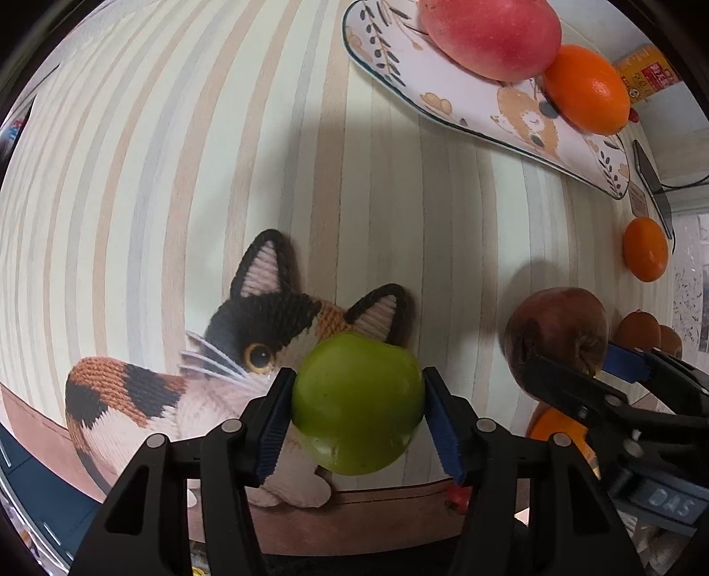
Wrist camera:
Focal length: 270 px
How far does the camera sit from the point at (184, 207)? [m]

Around 0.117 meters.

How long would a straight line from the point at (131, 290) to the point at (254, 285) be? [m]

Estimated: 0.078 meters.

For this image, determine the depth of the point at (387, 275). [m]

Looks like 0.134 meters.

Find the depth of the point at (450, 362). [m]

It's about 0.142 meters away.

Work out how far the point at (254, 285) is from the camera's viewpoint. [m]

Approximately 0.125 meters.

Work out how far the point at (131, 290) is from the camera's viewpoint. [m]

Roughly 0.115 meters from the viewpoint.

